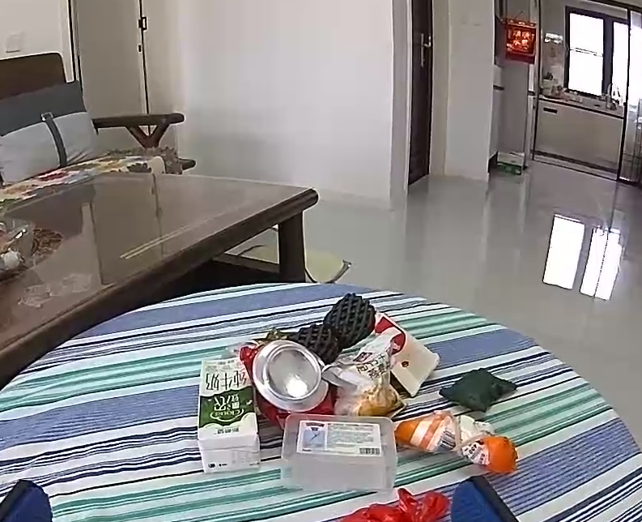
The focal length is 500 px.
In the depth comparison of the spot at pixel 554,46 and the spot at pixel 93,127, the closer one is the spot at pixel 93,127.
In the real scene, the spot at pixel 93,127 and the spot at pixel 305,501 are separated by 2.28 meters, point to point.
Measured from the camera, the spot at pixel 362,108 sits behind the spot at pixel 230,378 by 2.26 meters.
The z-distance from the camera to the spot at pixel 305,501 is 0.35 meters.
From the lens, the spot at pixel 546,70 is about 4.91 meters away.
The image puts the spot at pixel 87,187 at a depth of 1.21 meters.
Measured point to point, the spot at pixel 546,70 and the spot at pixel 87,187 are 5.26 meters apart.
